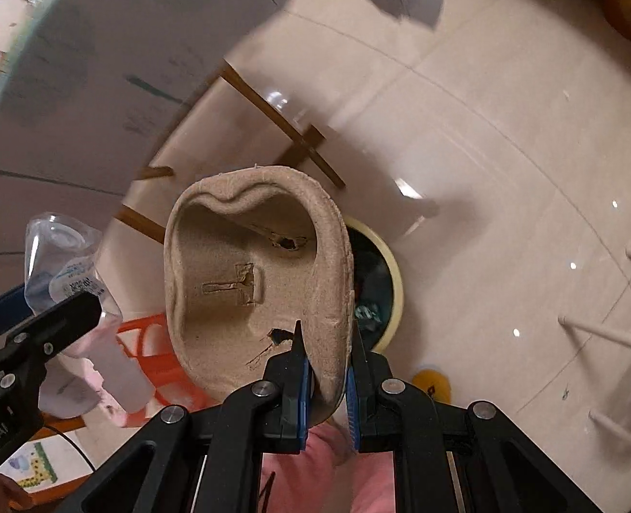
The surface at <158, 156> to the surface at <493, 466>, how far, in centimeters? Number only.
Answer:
122.5
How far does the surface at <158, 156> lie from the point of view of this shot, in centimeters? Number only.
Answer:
99.0
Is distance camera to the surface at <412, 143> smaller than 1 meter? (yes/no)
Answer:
Yes
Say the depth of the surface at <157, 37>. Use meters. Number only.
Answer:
0.146
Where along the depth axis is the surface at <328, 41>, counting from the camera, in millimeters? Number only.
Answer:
745
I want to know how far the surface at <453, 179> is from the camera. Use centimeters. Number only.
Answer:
59.0
